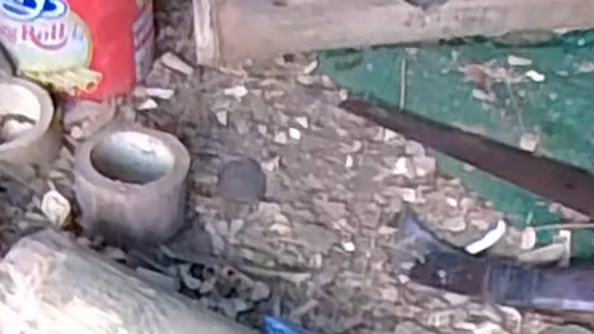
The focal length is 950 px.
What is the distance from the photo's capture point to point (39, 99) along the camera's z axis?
0.714 meters

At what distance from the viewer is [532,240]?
0.692m

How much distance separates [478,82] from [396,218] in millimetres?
156

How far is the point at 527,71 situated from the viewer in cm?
81.3

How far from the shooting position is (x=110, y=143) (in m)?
0.667

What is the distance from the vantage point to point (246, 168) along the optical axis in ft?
2.357

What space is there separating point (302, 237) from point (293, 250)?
0.047 feet

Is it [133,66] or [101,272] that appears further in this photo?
[133,66]

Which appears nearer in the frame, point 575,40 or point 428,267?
point 428,267

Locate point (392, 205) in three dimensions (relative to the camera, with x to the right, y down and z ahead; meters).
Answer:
(0.071, 0.029, 0.717)

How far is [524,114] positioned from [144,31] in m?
0.311

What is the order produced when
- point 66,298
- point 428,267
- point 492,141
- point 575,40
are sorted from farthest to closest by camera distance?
point 575,40, point 492,141, point 428,267, point 66,298

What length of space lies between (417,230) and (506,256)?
0.217ft

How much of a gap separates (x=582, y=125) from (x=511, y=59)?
0.086 meters

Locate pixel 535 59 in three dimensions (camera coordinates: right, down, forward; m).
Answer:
(0.205, -0.091, 0.827)

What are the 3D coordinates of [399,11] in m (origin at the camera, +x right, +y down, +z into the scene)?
(0.085, -0.127, 0.794)

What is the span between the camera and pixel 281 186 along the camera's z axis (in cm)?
71.0

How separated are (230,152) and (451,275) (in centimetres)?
19.0

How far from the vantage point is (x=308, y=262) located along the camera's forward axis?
0.662 meters

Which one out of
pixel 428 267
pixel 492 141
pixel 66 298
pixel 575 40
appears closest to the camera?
pixel 66 298

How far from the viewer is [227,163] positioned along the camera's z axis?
71.9 cm

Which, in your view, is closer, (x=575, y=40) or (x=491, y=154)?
(x=491, y=154)

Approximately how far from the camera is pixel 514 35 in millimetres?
843
